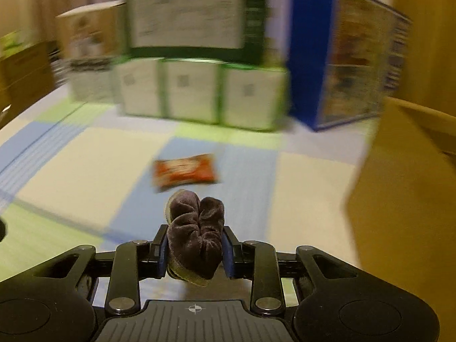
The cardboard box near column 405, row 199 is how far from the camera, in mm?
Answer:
122 millimetres.
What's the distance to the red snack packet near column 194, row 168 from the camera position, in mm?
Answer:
266 millimetres.
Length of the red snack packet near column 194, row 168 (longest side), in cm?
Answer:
6.6 centimetres.
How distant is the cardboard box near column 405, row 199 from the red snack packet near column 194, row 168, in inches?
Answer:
8.0 inches.
